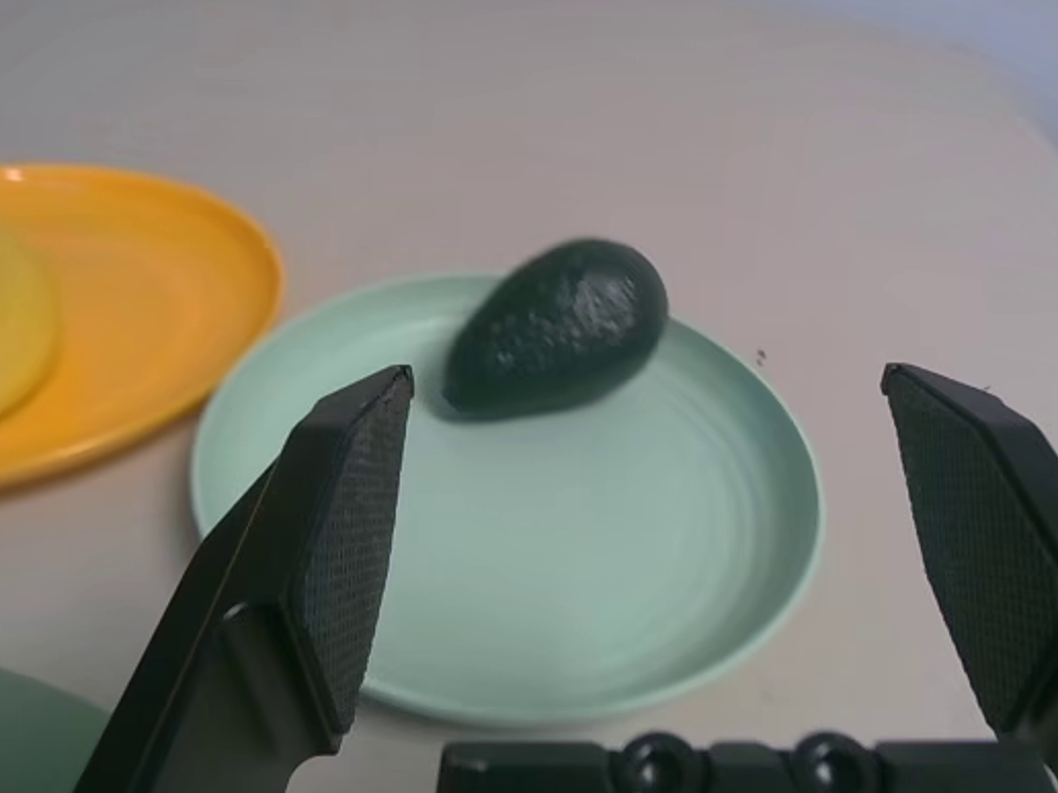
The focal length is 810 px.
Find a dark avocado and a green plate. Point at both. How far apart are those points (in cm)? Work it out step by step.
Dark avocado: pixel (550, 324), depth ≈ 25.8 cm
Green plate: pixel (634, 572), depth ≈ 24.0 cm
Difference across the image ≈ 7.8 cm
Depth difference = 25.8 - 24.0 = 1.8 cm
Straight-line distance = √(difference across the image² + depth difference²) = √(7.8² + 1.8²) = 8.0 cm
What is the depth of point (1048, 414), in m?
0.334
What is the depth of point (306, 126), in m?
0.443
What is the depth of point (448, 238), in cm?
37.2
